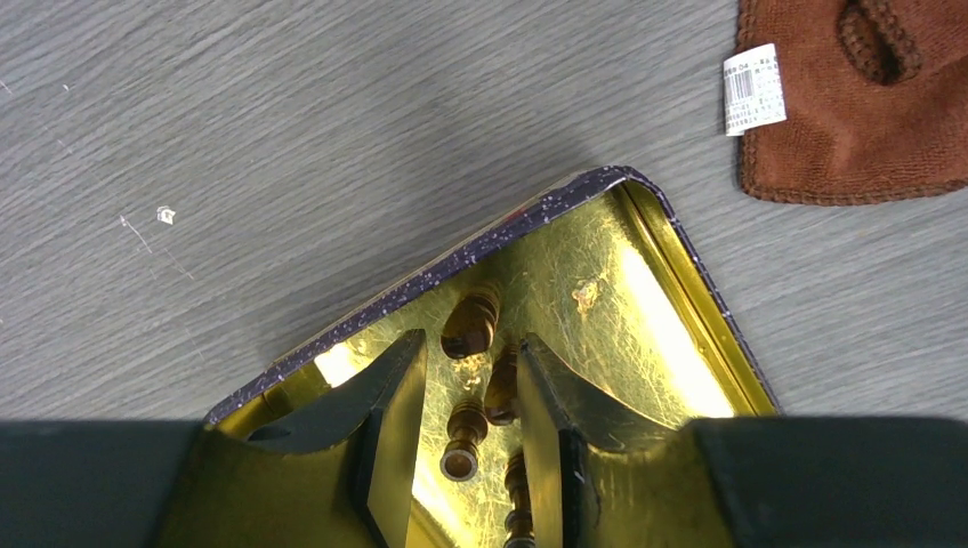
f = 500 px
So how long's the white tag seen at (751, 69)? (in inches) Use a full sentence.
Measured end to end, the white tag seen at (751, 69) is approximately 1.0 in.
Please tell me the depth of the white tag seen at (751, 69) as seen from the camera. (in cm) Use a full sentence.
The range from the camera to the white tag seen at (751, 69) is 15.7 cm.
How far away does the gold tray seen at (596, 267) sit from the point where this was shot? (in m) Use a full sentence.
The range from the camera to the gold tray seen at (596, 267) is 0.182 m.
